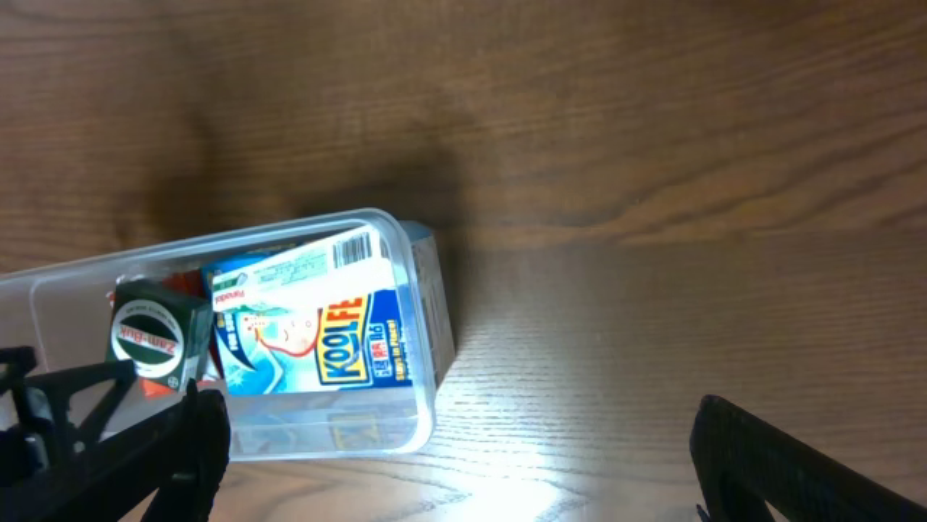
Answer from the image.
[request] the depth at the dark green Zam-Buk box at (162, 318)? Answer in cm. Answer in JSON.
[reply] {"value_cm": 31.8}
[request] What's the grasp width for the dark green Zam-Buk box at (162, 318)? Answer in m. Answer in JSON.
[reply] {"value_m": 0.065}
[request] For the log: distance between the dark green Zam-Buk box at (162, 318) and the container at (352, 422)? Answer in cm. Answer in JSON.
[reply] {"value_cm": 14.8}
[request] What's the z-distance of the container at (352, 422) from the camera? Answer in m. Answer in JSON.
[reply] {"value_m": 0.309}
